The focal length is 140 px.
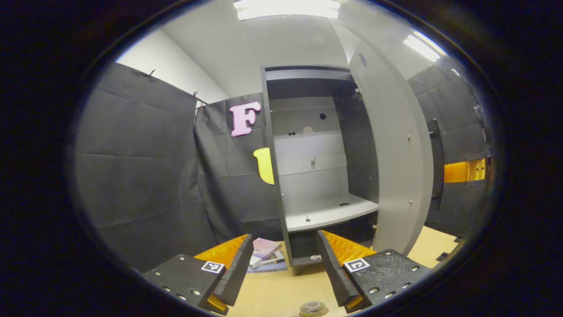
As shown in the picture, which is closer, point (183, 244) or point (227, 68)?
point (183, 244)

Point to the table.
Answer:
(277, 295)

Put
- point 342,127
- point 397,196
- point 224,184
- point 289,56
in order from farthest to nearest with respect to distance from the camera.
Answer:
point 289,56
point 224,184
point 342,127
point 397,196

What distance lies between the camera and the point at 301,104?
37.4 centimetres

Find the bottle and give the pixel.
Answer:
(312, 307)

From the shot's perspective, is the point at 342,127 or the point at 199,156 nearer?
the point at 342,127

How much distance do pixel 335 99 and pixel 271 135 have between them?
0.277 m

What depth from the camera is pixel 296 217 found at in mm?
259

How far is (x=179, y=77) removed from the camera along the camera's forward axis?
64.5cm

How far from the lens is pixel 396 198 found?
0.159 meters

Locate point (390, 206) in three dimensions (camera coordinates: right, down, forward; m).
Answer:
(0.189, 0.090, 0.176)

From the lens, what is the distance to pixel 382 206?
0.667 ft

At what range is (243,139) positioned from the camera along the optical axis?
1.853ft

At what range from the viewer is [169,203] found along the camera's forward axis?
1.149 feet

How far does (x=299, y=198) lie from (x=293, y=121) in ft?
0.773

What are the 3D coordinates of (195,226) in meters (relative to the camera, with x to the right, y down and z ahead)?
(-0.327, 0.284, 0.410)

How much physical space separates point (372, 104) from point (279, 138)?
24.3 cm

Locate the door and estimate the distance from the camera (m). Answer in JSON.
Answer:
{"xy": [396, 154], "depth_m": 0.162}

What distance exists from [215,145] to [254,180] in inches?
9.52

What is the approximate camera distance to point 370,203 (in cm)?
24.4
